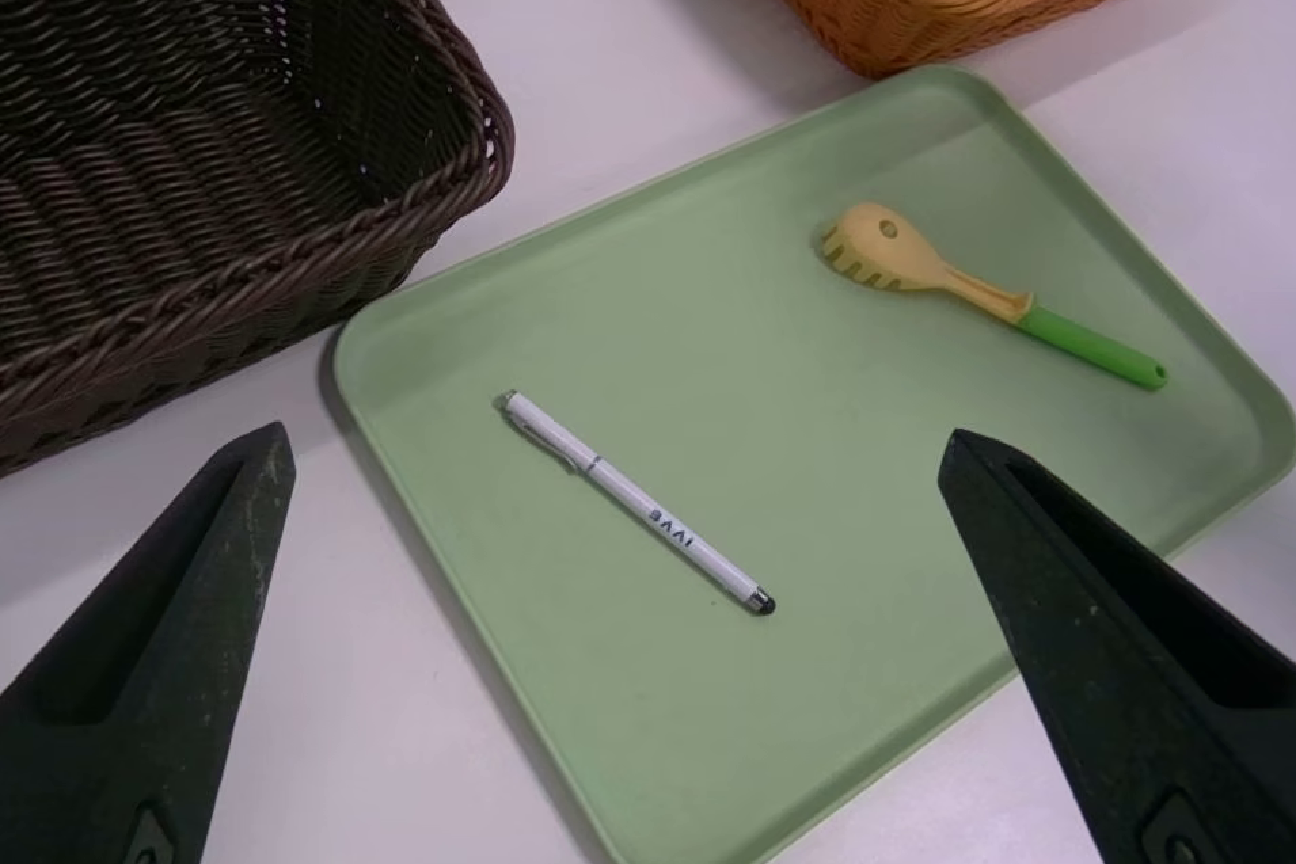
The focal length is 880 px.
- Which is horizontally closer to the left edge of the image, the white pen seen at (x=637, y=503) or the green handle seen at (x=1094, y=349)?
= the white pen
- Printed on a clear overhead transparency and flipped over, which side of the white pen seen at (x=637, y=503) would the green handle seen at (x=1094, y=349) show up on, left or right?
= left
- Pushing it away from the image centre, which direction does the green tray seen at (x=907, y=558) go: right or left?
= right
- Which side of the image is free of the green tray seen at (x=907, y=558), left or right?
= left
